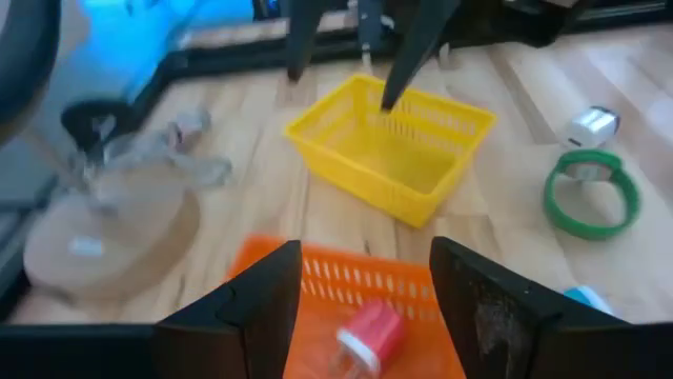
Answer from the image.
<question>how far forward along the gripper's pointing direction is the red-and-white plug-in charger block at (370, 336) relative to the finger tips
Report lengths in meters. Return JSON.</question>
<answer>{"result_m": 0.064}</answer>
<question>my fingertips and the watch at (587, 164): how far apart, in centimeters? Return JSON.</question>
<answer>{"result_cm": 24.6}</answer>
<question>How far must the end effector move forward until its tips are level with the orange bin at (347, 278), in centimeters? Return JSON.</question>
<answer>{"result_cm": 9.6}</answer>
